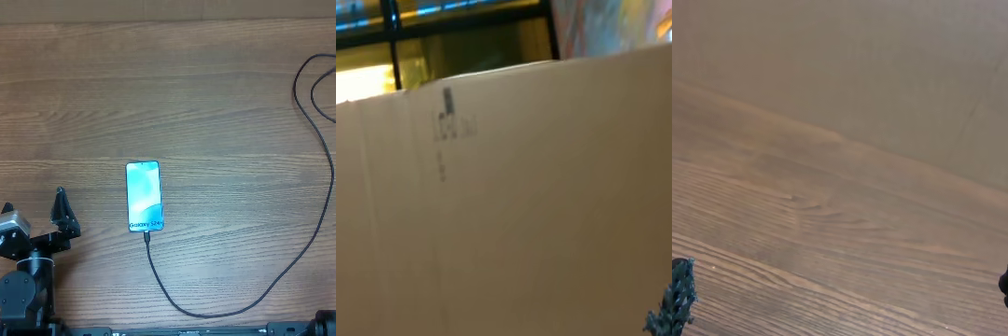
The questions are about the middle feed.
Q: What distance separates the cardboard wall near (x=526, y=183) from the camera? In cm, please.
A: The cardboard wall near (x=526, y=183) sits about 87.3 cm away.
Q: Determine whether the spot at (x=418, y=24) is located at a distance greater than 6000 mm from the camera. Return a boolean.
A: false
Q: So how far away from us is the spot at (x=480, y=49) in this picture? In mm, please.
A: Close to 3133 mm.
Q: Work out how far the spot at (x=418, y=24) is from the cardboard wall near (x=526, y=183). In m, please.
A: It comes to 2.757 m.
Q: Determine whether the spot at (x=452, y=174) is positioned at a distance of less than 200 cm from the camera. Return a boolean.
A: true
